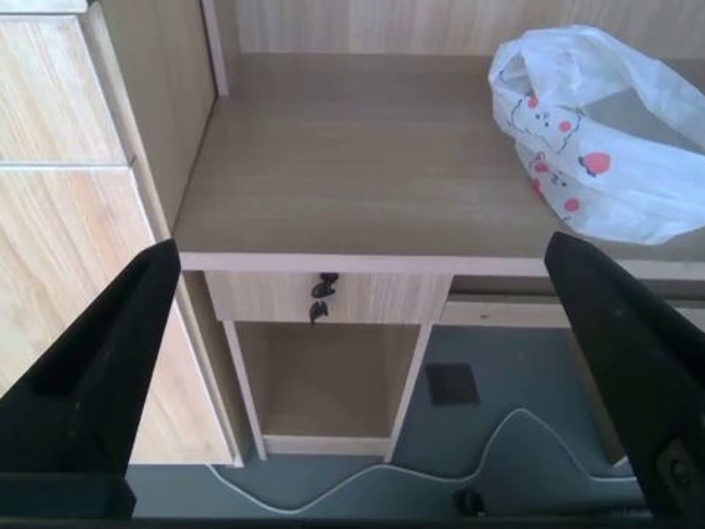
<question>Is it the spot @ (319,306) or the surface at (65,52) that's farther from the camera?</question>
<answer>The spot @ (319,306) is further away.</answer>
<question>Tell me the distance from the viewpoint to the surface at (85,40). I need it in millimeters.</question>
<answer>Looks like 345 millimeters.</answer>
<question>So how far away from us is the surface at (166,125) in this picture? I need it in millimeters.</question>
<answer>500 millimeters or so.</answer>
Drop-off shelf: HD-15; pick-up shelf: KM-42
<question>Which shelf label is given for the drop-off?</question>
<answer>The drop-off shelf is HD-15.</answer>
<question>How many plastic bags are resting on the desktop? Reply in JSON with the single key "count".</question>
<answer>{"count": 1}</answer>
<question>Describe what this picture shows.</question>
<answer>Between two dark gripper fingers, a wooden desk holds a white plastic bag with a red and pink print, with a small drawer and an open cubby below and a pale cable on the floor.</answer>
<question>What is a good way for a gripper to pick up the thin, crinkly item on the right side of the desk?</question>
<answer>Pinch a gathered fold gently</answer>
